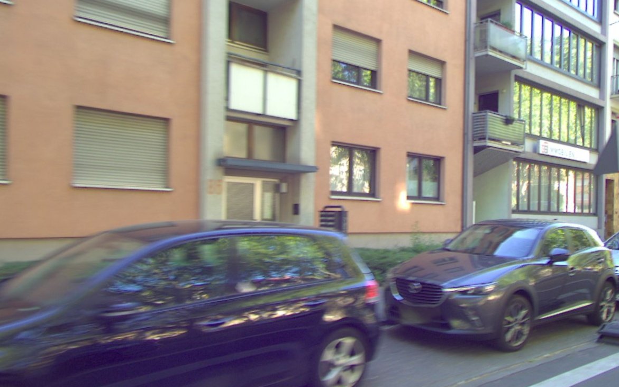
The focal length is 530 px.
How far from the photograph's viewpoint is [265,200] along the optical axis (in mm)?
12492

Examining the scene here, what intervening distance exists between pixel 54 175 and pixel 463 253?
278 inches

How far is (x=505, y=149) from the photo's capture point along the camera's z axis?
699 inches

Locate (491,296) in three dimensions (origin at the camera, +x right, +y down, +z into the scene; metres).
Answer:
(2.08, 1.13, 5.85)

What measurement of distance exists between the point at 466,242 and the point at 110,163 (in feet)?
22.0

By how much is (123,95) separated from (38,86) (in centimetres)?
142

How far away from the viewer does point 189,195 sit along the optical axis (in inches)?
431

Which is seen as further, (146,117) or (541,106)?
(541,106)

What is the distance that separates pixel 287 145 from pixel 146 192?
12.4ft

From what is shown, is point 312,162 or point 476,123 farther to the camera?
point 476,123

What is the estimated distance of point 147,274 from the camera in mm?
3497

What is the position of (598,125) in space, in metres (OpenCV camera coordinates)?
(13.22, -3.01, 23.62)

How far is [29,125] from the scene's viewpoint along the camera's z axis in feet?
30.1

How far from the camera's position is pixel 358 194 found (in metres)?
13.8

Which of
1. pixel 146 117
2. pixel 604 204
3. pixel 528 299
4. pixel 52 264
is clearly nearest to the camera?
pixel 52 264

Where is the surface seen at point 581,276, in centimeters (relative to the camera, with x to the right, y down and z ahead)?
(373, 109, 701)

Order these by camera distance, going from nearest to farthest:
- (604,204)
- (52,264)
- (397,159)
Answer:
1. (52,264)
2. (397,159)
3. (604,204)

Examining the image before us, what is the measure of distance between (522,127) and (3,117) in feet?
49.8

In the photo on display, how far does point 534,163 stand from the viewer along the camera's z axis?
797 inches

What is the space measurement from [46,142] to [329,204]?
5.76 meters

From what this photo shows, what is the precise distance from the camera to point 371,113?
46.5 feet

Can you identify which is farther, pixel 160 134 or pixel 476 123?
pixel 476 123

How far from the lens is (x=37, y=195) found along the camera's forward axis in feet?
30.3
